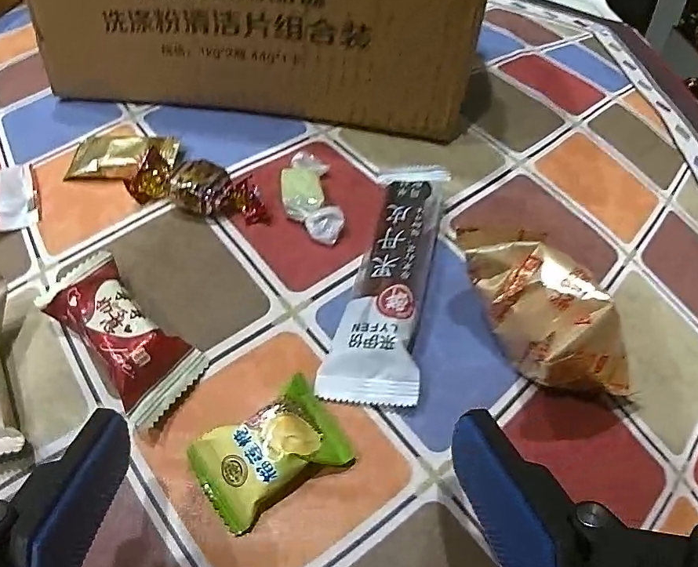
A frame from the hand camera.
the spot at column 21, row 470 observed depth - 123 mm
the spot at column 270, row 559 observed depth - 123 mm
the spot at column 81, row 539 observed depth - 69 mm
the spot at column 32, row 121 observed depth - 229 mm
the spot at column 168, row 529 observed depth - 123 mm
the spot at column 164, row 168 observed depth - 193 mm
